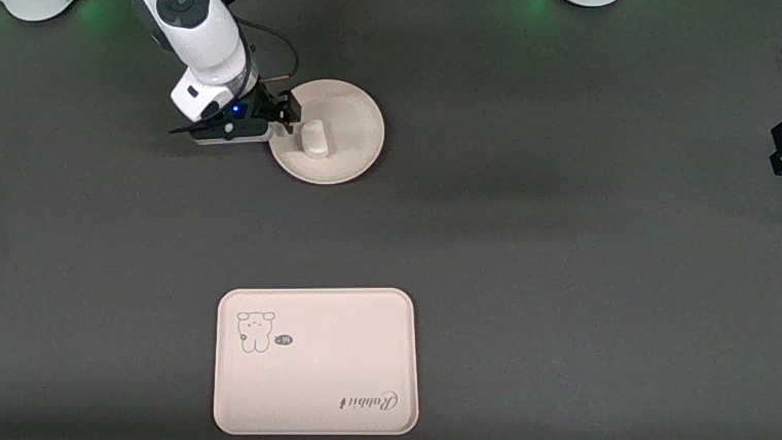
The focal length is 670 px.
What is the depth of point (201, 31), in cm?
81.4
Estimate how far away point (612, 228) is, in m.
1.078
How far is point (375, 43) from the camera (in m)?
1.216
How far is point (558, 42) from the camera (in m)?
1.200
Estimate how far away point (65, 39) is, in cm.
124.8
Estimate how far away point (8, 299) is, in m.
1.080
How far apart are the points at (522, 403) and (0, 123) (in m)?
0.988
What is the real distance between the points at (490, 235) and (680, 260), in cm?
29.4
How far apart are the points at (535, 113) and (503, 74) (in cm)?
9.2
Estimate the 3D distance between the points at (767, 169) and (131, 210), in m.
1.052
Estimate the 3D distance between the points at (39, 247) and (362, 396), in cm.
57.8
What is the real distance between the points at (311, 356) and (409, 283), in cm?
19.3
